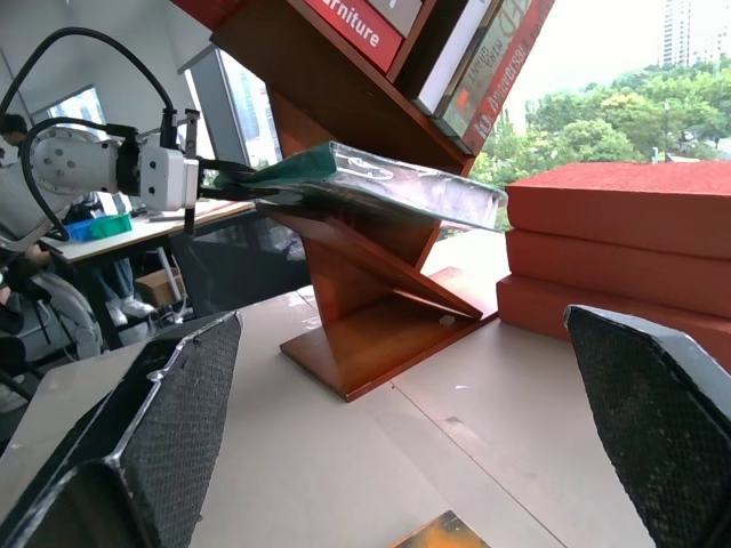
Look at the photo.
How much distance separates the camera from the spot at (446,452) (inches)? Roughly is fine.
Approx. 13 in
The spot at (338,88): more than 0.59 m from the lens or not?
No
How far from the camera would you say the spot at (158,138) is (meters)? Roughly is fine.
Approx. 0.36 m
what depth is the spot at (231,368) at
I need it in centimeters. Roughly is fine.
Approx. 9 cm
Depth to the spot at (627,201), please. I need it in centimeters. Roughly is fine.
Approx. 37 cm
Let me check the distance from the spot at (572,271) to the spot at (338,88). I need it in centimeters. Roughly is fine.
Approx. 28 cm
